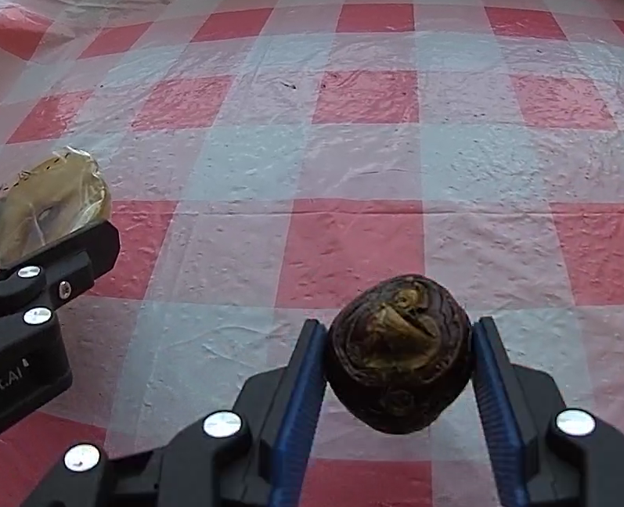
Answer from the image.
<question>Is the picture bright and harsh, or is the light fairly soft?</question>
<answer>The light is fairly soft and even, with some mild shine on the plastic-looking cloth.</answer>
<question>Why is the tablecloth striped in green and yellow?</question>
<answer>It isn't; the cloth has a red, pink and pale checked pattern.</answer>
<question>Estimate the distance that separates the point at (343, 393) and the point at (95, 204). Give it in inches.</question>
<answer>4.5</answer>
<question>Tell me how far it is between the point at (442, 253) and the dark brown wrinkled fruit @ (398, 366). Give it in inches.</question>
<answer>3.6</answer>
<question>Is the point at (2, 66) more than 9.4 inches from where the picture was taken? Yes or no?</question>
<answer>yes</answer>
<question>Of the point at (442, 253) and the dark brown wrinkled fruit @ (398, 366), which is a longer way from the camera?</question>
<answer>point at (442, 253)</answer>
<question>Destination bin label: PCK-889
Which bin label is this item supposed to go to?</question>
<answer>It should go to the bin labelled PCK-889.</answer>
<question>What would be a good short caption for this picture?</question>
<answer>Gripper holding a dark round object</answer>
